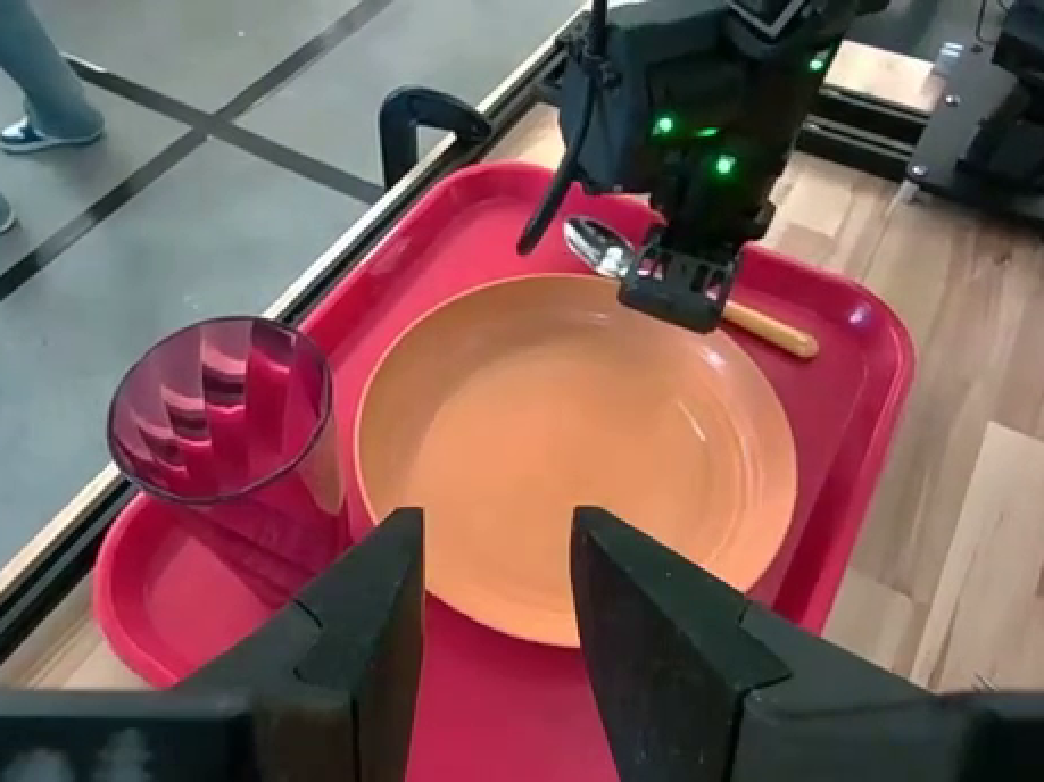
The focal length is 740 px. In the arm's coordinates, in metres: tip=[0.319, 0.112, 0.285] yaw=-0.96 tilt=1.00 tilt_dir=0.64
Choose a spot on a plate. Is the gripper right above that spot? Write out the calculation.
Plate: at (572, 480)
Spot straight below the gripper: below the picture
Offset right in the picture ≈ 0.055 m
Offset up in the picture ≈ 0.185 m
Picture right, in the arm's axes = (cos(yaw), sin(yaw)) = (cos(-0.96), sin(-0.96)) = (0.574, -0.819)
Picture up, in the arm's axes = (-sin(yaw), cos(yaw)) = (0.819, 0.574)
Move = offset right * picture right + offset up * picture up = 0.055 * (0.574, -0.819) + 0.185 * (0.819, 0.574) = (0.183, 0.061) m
New position = tip + move = (0.319, 0.112) + (0.183, 0.061) = (0.502, 0.173) m
Length of the move = sqrt(0.183^2 + 0.061^2) = 0.193 m
Lined up (within 0.02 m)? 0.193 >= 0.02, so no
